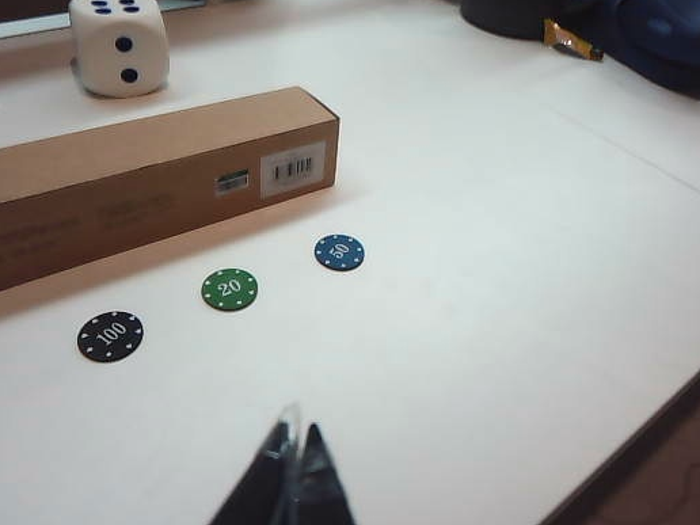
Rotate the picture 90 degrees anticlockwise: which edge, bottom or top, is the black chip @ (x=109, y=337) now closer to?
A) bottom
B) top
A) bottom
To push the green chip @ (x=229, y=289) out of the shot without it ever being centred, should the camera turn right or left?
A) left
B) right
B) right
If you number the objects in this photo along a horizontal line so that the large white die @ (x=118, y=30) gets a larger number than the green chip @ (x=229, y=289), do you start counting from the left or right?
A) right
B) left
A) right
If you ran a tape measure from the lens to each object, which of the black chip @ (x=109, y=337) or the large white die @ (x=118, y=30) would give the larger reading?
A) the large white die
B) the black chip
A) the large white die
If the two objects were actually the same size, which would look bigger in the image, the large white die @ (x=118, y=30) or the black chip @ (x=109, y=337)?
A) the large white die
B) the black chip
B) the black chip
